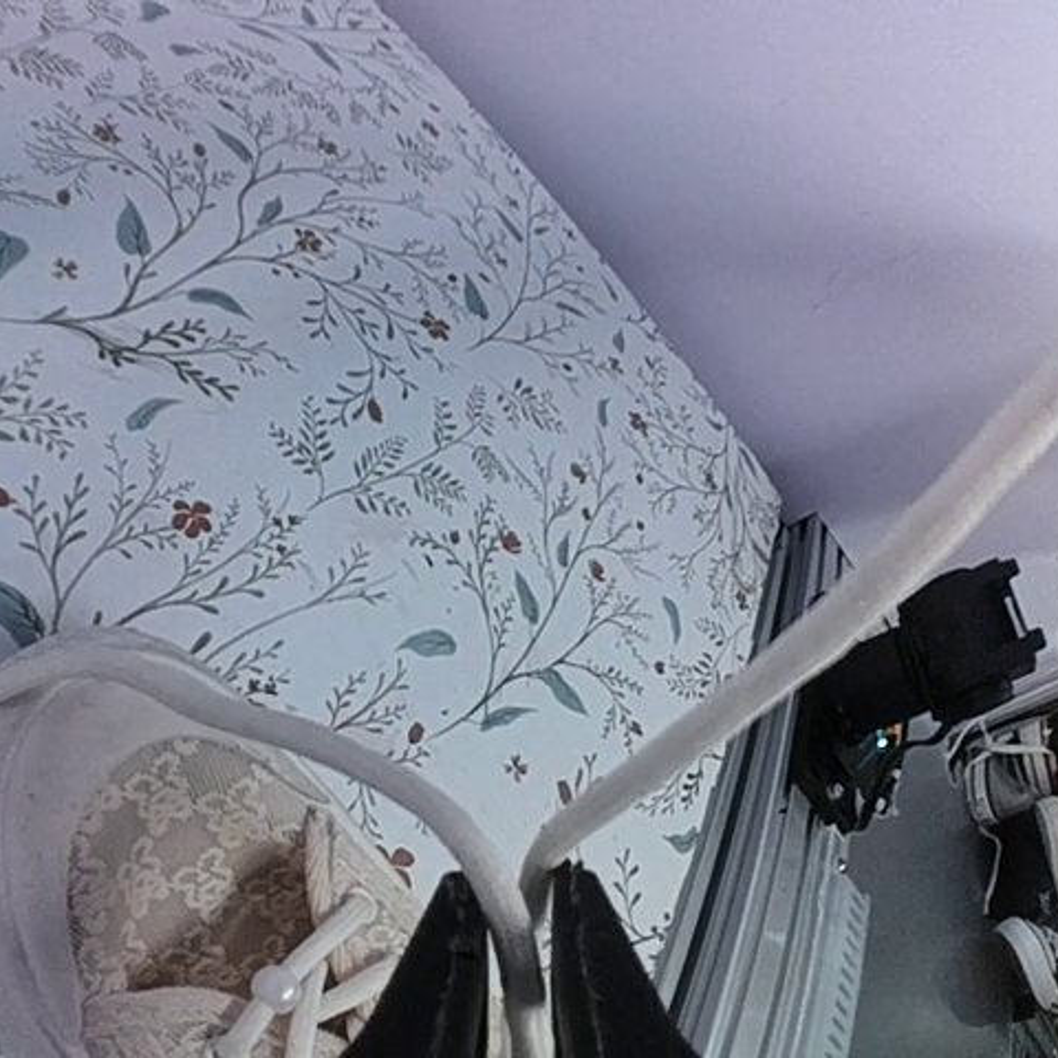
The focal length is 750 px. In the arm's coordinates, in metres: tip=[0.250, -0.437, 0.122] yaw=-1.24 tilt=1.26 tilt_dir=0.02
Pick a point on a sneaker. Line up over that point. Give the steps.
Sneaker: pixel (155, 891)
Going straight down, the gripper lands at: (303, 930)
Error right in the image ≈ -0.026 m
Error up in the image ≈ 0.004 m
Image right, in the arm's axes = (cos(yaw), sin(yaw)) = (cos(-1.24), sin(-1.24)) = (0.325, -0.946)
Image up, in the arm's axes = (-sin(yaw), cos(yaw)) = (0.946, 0.325)
Move = error right × image right + error up × image up = -0.026 × (0.325, -0.946) + 0.004 × (0.946, 0.325) = (-0.005, 0.026) m
New position = tip + move = (0.250, -0.437) + (-0.005, 0.026) = (0.245, -0.411) m
Length of the move = √((-0.005)² + 0.026²) = 0.026 m
Already lined up (within 0.02 m)? 0.026 ≥ 0.02, so no
